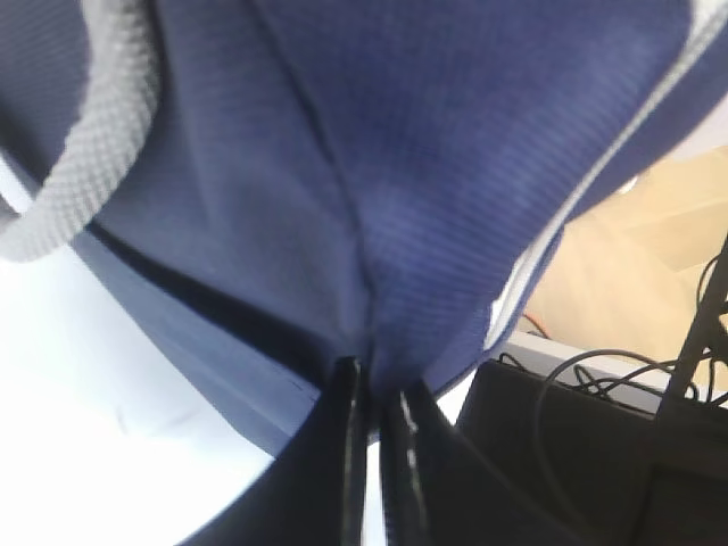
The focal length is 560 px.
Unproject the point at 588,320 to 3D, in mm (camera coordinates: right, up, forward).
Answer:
(518, -152, 1300)

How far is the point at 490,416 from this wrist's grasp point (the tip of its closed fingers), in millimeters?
623

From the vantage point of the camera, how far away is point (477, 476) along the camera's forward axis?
0.075 m

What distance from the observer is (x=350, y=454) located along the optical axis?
0.082 metres

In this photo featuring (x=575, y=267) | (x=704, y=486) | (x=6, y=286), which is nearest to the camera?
(x=6, y=286)

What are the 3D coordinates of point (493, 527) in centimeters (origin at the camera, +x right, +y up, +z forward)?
(1.4, -3.0, 6.3)

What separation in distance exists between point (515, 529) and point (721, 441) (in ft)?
2.060

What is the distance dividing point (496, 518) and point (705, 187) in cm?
170.6

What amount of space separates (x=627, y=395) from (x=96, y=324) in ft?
1.982

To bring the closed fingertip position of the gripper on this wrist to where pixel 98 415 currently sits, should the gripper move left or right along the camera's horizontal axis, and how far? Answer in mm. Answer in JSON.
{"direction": "left", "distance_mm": 122}

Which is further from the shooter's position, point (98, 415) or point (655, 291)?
point (655, 291)

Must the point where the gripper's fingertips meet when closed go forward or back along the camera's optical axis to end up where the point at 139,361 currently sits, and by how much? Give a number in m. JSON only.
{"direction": "forward", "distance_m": 0.141}

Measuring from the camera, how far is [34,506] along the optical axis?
0.787 feet

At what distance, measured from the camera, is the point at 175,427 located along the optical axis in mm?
263

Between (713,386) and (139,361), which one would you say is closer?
(139,361)

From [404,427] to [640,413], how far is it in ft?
2.128

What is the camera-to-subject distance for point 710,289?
505 mm

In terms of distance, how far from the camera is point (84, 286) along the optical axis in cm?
25.7

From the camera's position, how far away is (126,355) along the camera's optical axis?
10.23 inches

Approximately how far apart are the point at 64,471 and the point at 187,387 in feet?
0.196

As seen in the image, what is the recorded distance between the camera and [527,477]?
0.614 metres

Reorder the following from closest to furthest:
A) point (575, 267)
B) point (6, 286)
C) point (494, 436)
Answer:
point (6, 286)
point (494, 436)
point (575, 267)

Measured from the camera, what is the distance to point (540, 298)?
125.5 centimetres

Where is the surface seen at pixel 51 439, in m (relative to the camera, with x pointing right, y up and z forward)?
(-0.136, -0.081, 0.245)

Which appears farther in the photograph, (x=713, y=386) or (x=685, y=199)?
(x=685, y=199)

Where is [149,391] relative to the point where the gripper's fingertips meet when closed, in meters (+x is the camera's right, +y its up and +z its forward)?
(-0.102, -0.028, 0.141)
